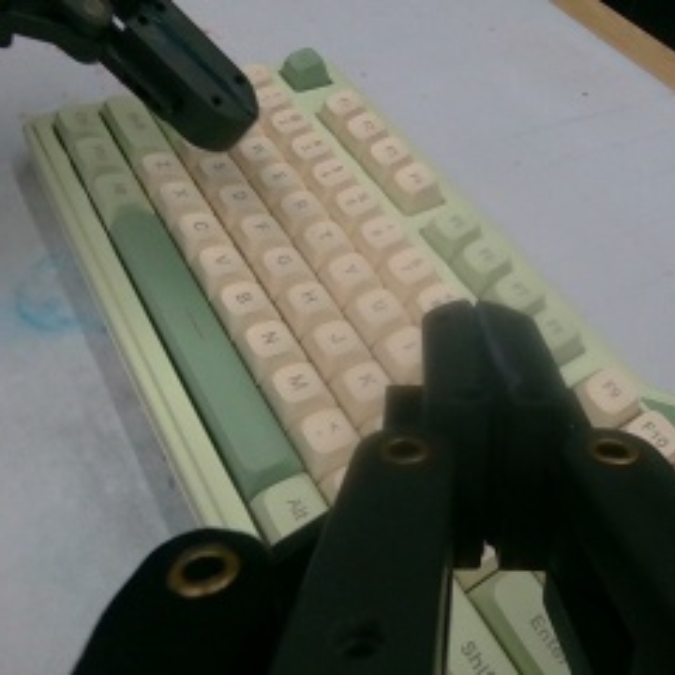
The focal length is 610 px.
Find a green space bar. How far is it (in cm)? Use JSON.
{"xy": [248, 437], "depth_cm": 17.3}
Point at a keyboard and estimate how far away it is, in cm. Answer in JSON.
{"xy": [274, 251], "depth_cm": 21.6}
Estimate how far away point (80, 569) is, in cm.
16.9
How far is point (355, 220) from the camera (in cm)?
23.2
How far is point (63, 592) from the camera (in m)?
0.165
